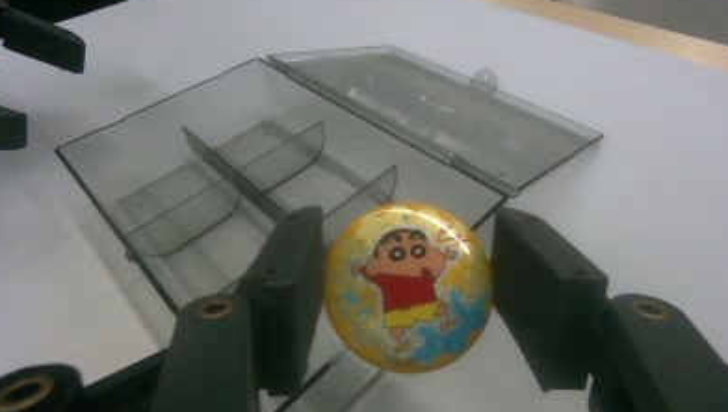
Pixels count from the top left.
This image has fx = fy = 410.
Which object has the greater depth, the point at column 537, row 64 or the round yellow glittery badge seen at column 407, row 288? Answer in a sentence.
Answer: It would be the point at column 537, row 64.
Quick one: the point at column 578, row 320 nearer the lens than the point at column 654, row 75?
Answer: Yep
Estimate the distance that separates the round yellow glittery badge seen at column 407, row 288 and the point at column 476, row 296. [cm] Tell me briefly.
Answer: approx 1.5 centimetres
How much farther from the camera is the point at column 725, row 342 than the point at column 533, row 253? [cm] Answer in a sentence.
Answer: That's about 8.8 centimetres.
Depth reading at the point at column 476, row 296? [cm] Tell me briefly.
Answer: Roughly 8.5 centimetres.
